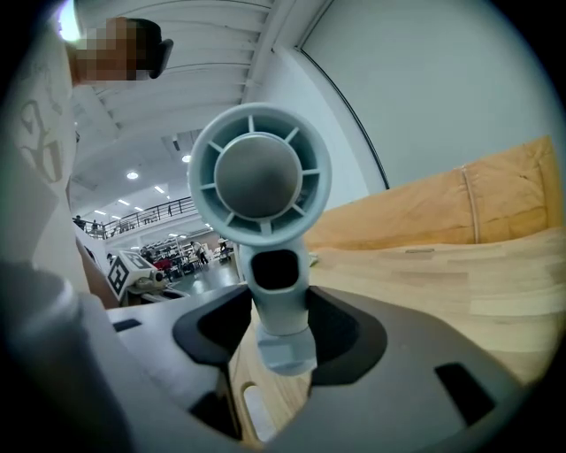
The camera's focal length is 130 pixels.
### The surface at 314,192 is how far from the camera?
approx. 6.7 cm

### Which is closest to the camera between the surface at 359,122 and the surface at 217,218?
the surface at 217,218

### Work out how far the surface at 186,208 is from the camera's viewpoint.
approx. 542.3 cm

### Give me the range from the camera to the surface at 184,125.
approx. 133.2 cm

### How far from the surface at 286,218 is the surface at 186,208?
approx. 700.6 cm

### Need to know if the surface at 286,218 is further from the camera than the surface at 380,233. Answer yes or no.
no

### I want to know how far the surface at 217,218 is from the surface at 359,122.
approx. 108.5 cm

